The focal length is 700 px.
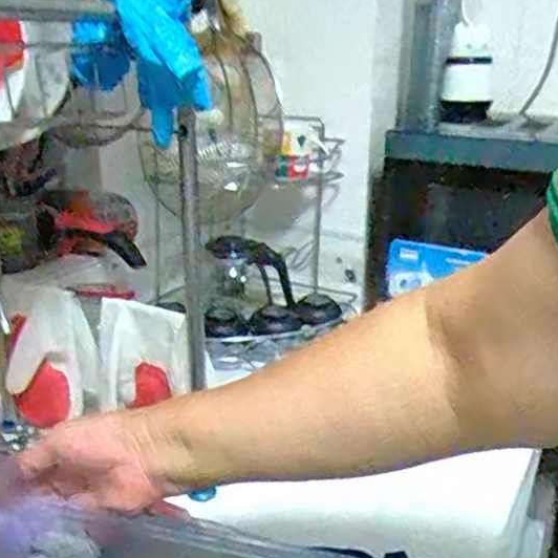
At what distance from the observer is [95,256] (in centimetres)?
99.2

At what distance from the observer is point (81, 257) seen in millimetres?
975

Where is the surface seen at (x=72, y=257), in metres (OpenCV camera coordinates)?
(-0.285, -0.030, 0.967)

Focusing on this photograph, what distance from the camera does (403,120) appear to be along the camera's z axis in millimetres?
1101

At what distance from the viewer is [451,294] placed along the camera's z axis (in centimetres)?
37.6

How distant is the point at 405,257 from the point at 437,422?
596 millimetres

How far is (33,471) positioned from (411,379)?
27.8 cm

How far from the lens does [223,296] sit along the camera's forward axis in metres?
1.109

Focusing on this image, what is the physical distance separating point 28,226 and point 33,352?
0.687 feet

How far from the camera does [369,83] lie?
3.311 ft

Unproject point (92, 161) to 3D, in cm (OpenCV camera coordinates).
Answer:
(-23.7, -15.0, 88.7)

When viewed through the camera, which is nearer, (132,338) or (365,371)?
(365,371)

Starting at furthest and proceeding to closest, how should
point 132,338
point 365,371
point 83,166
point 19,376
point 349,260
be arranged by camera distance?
point 349,260 → point 83,166 → point 19,376 → point 132,338 → point 365,371

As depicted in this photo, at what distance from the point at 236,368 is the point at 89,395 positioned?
26.4cm

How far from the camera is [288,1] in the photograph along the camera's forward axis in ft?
2.672

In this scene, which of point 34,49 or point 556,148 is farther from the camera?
point 556,148

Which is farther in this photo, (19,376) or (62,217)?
(62,217)

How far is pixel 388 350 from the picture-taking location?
0.402 metres

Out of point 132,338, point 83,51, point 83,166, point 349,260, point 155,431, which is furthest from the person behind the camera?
point 349,260

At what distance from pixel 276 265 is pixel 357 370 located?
71.1 centimetres

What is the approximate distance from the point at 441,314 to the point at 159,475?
8.50 inches

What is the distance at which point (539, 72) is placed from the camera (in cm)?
113.5

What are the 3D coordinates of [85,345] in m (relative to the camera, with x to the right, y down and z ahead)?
(-0.214, 0.074, 0.774)
